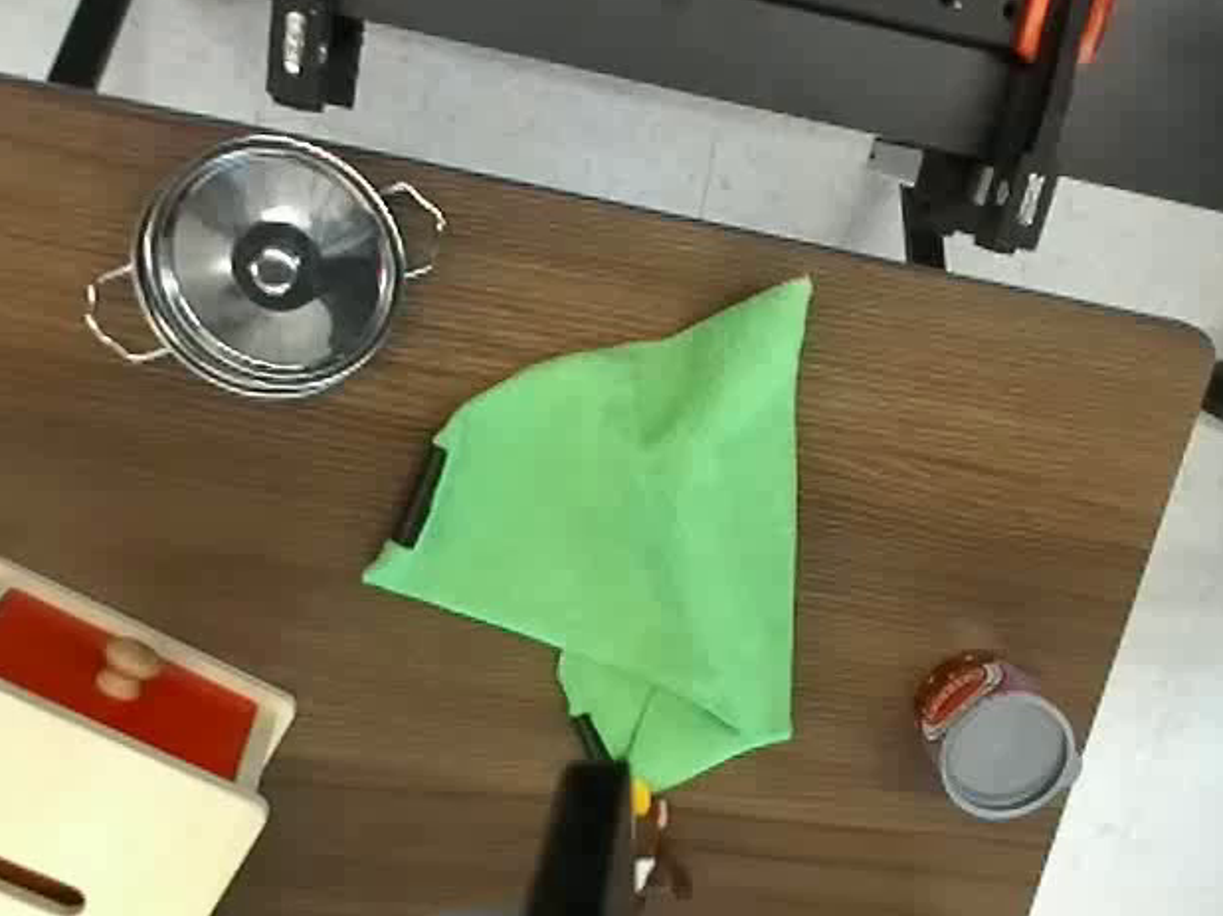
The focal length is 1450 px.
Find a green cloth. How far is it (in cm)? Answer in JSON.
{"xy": [640, 511], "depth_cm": 62.3}
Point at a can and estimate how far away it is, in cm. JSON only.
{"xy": [1006, 754], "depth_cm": 68.7}
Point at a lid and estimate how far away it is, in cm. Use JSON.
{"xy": [236, 287], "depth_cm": 56.0}
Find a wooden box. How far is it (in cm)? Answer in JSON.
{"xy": [16, 825], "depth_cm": 56.2}
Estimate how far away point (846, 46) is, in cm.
51.9
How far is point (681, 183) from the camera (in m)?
1.212
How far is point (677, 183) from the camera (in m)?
1.212
